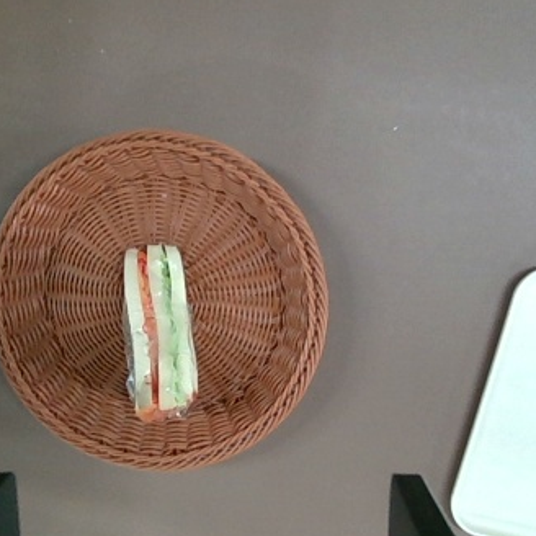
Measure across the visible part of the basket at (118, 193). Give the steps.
True size ≈ 29.1 cm
Edge pixels: (157, 131), (157, 469)
Size in pixels = 469 - 131 = 338 px
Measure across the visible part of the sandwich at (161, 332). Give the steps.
True size ≈ 5.2 cm
Edge pixels: (127, 334), (192, 331)
Size in pixels = √((192 - 127)² + (334 - 331)²) = 65 px
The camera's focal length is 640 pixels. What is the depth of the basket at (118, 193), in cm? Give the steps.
Depth = focal length × true size / size in pixels = 640 × 29.1 / 338 = 55.1 cm
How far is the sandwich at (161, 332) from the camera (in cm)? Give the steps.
Depth = focal length × true size / size in pixels = 640 × 5.2 / 65 = 51.2 cm
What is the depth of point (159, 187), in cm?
56.4
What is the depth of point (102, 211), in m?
0.570
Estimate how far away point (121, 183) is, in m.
0.565
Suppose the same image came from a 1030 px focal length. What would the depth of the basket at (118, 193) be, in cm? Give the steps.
Depth = focal length × true size / size in pixels = 1030 × 29.1 / 338 = 88.7 cm
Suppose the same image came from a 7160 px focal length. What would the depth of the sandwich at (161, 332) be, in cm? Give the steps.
Depth = focal length × true size / size in pixels = 7160 × 5.2 / 65 = 572.8 cm
